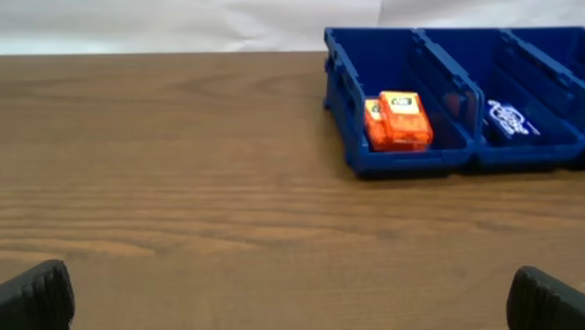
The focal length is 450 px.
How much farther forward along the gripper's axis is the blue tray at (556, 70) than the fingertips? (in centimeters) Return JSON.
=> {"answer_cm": 32.0}
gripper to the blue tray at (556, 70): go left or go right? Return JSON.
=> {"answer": "right"}
